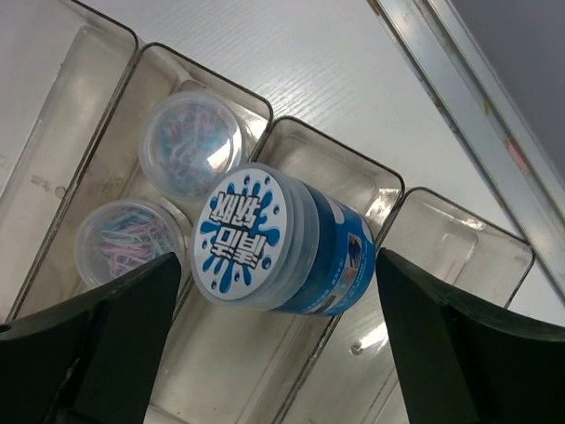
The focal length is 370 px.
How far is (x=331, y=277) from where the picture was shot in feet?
0.54

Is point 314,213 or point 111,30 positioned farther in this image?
point 111,30

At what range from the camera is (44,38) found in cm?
24.9

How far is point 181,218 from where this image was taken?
23.7 cm

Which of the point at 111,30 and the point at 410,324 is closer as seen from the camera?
the point at 410,324

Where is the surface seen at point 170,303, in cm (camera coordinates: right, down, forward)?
(-4.3, 3.5, 14.1)

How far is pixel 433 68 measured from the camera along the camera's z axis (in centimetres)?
25.4

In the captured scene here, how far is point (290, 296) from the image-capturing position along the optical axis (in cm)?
15.4

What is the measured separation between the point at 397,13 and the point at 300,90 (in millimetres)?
87

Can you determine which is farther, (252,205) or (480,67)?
(480,67)

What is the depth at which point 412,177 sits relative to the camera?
24.8 cm

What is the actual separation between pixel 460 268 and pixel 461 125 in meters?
0.10

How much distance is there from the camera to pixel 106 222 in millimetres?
206

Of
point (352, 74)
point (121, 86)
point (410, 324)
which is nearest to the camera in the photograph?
point (410, 324)

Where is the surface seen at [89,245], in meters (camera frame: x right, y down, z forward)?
(-0.108, 0.019, 0.207)

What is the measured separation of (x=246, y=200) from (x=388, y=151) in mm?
128

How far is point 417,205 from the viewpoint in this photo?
24.9 centimetres

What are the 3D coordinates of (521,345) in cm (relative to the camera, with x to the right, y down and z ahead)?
(3.7, 2.1, 5.6)

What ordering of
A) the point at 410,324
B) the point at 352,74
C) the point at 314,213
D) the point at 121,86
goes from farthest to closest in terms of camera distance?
the point at 352,74 > the point at 121,86 > the point at 314,213 > the point at 410,324

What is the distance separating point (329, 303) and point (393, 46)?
0.18m

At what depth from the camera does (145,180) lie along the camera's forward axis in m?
0.25

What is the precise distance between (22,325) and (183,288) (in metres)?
0.14

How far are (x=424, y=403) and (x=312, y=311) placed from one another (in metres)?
0.08
